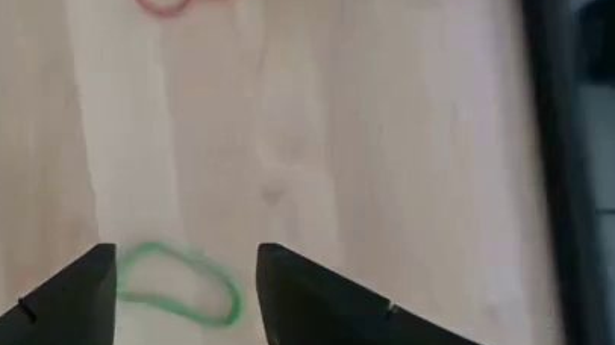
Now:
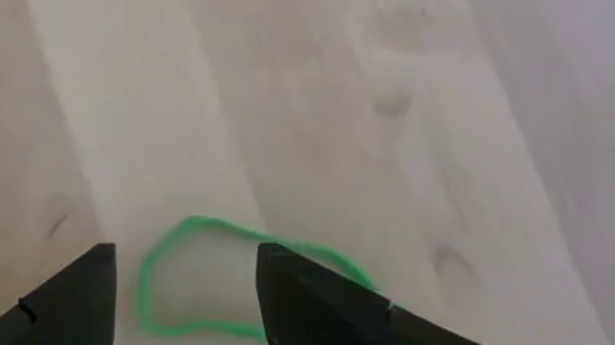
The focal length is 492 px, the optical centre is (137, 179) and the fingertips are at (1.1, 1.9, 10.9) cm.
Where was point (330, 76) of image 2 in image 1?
[242, 169]
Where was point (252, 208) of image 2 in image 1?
[185, 241]
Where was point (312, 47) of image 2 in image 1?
[235, 150]
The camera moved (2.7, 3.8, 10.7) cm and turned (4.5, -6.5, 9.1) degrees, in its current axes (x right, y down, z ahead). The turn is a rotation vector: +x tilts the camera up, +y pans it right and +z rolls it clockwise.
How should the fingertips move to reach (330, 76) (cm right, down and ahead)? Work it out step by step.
In image 1: (242, 169)
Lens distortion: small
With the camera's turn undone = (242, 169) rotated by (-4.5, 6.5, -9.1) degrees = (302, 186)
Shift in y = 186 − 76 = 110 px
Pixels from centre = 186 − 179 = 7 px
Depth = (focal length × move down − pixels from centre × move ahead) / shift = (492 × 3.8 − 7 × 10.7) / 110 = (1869.6 − 74.9) / 110 = 1794.7 / 110 = 16.3 cm
Right of the camera = (x − centre x) × depth / focal length = (330 − 137) × 16.3 / 492 = 6.4 cm
Down from the camera = (y − centre y) × depth / focal length = (76 − 179) × 16.3 / 492 = -3.4 cm
Offset = (right, down, depth) − fingertips = (6.4, -3.4, 16.3) − (1.1, 1.9, 10.9) = (5.3, -5.3, 5.4) cm
Between the fingers? no
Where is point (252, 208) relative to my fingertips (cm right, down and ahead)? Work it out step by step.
In image 1: (185, 241)
Lens distortion: small
With the camera's turn undone = (185, 241) rotated by (-4.5, 6.5, -9.1) degrees = (256, 269)
Shift in y = 269 − 208 = 61 px
Pixels from centre = 269 − 179 = 90 px
Depth = (focal length × move down − pixels from centre × move ahead) / shift = (492 × 3.8 − 90 × 10.7) / 61 = (1869.6 − 963) / 61 = 906.6 / 61 = 14.9 cm
Right of the camera = (x − centre x) × depth / focal length = (252 − 137) × 14.9 / 492 = 3.5 cm
Down from the camera = (y − centre y) × depth / focal length = (208 − 179) × 14.9 / 492 = 0.9 cm
Offset = (right, down, depth) − fingertips = (3.5, 0.9, 14.9) − (1.1, 1.9, 10.9) = (2.4, -1.0, 4.0) cm
Between the fingers? no
